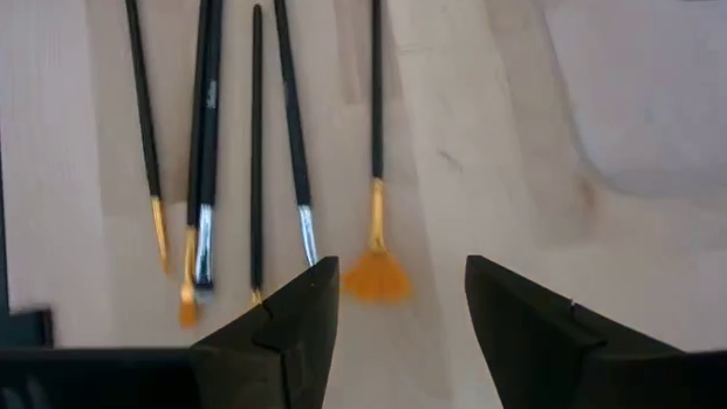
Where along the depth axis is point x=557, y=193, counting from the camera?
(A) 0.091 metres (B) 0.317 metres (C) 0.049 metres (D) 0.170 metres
D
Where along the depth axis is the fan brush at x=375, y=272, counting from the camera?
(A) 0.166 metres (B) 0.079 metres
A
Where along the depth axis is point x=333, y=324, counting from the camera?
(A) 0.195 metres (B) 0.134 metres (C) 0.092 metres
C
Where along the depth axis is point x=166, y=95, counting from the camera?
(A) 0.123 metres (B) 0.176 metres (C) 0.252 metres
B
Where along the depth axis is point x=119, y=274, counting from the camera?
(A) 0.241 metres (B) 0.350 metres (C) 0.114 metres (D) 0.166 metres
D
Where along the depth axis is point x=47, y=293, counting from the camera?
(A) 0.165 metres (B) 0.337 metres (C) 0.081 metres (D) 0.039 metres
A
